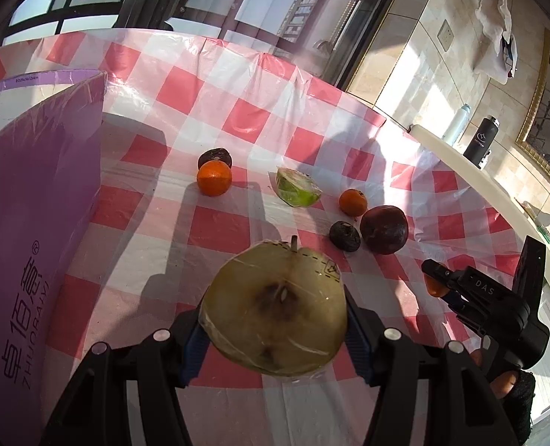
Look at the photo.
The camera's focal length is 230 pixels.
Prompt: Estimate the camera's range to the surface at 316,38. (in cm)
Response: 47.1

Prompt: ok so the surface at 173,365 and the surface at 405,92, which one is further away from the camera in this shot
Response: surface at 405,92

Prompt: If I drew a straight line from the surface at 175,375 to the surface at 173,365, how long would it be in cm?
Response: 0.5

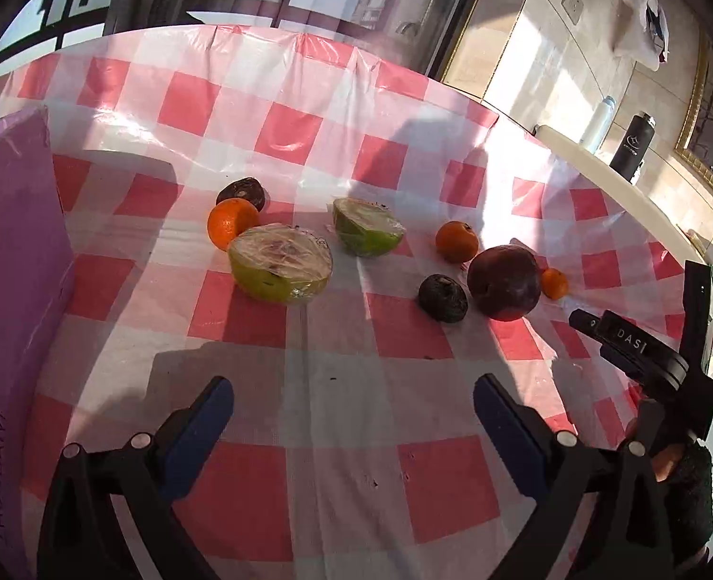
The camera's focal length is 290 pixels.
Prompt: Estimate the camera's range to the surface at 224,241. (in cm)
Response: 18.3

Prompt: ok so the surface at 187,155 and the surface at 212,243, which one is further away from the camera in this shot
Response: surface at 187,155

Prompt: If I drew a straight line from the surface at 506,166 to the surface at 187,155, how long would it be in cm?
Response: 37.6

